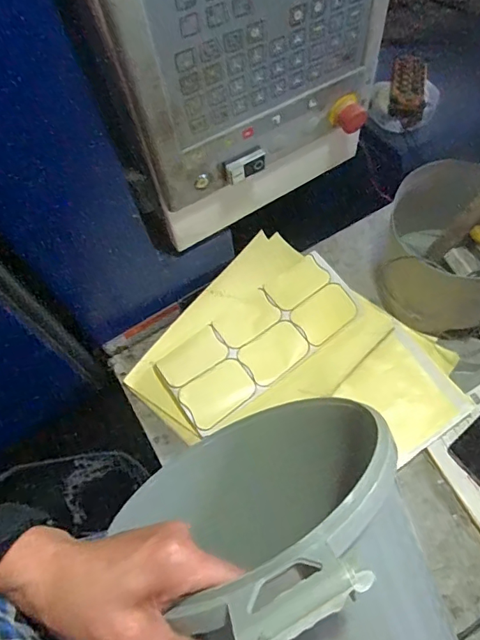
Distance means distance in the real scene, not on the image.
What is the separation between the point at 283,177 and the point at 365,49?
20.7 cm

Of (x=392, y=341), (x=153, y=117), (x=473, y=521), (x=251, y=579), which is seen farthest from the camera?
(x=392, y=341)

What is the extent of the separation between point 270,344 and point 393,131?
605 millimetres

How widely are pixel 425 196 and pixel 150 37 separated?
0.54 m

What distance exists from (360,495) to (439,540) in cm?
46.6

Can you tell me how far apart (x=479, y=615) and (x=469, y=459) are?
0.617 feet

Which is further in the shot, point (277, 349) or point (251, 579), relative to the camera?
point (277, 349)

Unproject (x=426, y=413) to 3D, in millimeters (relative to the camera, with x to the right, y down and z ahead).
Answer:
(286, 140, 695)

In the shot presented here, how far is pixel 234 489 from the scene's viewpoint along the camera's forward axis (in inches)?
18.49

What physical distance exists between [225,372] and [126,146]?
1.277ft

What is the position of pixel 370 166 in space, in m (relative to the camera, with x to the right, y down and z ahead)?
(0.311, -0.366, 1.041)

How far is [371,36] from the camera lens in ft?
1.79

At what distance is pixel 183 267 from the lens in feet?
2.35

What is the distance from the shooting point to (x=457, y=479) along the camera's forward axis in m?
0.66

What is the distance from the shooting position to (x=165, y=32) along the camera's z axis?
40.1cm

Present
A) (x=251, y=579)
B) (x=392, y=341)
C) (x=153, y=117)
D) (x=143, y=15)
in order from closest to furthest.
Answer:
(x=251, y=579), (x=143, y=15), (x=153, y=117), (x=392, y=341)

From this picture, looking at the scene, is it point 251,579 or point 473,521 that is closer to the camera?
point 251,579

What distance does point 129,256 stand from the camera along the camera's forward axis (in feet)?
2.07

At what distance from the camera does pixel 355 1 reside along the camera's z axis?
0.49m

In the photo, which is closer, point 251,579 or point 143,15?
point 251,579

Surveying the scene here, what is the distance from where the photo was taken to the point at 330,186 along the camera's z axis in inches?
42.18

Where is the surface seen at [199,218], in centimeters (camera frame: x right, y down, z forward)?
(-5.4, -14.3, 64.0)

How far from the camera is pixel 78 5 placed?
298 millimetres
